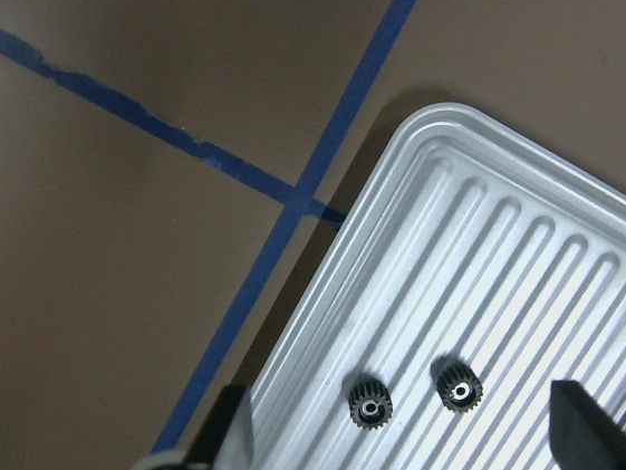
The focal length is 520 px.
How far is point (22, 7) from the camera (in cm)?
22.6
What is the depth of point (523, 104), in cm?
24.7
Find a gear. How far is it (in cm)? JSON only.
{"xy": [371, 402], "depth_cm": 25.8}
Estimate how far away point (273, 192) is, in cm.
24.7
